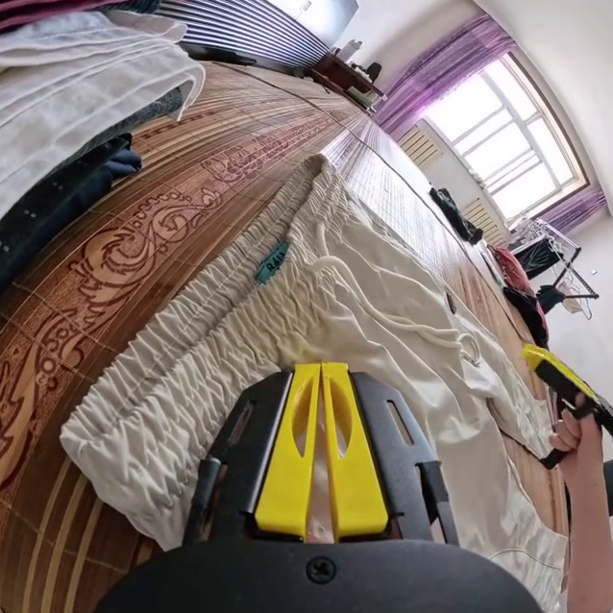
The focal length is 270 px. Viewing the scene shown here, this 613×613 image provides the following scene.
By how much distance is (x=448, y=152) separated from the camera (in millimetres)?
3998

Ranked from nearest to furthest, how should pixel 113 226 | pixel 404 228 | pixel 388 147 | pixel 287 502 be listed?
1. pixel 287 502
2. pixel 113 226
3. pixel 404 228
4. pixel 388 147

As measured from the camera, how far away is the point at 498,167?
3934 mm

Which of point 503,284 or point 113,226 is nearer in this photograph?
point 113,226

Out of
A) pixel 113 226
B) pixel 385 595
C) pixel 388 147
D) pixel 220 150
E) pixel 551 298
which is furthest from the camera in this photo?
pixel 551 298

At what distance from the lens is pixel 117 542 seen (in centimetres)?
9.7

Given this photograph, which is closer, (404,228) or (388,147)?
(404,228)

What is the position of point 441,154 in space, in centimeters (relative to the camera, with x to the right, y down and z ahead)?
(222.2, -272.0, 403.4)

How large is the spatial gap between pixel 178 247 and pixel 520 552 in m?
0.852

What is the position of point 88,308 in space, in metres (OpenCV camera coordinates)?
(-0.162, -0.007, 0.168)

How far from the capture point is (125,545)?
9.9cm

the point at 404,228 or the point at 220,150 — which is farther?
the point at 404,228

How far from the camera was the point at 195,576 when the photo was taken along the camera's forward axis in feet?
0.111

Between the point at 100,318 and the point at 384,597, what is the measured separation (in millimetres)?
225

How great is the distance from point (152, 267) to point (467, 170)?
17.667 ft

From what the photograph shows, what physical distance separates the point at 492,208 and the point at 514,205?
1.662 feet

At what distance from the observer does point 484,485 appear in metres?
0.325

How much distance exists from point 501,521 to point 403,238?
67.8 cm

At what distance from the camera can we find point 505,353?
2.978 ft

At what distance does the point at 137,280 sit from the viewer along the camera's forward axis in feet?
0.672

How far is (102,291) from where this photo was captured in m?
0.181

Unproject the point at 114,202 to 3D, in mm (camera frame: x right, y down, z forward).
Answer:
(-190, -114, 230)

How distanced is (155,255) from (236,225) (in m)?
0.109
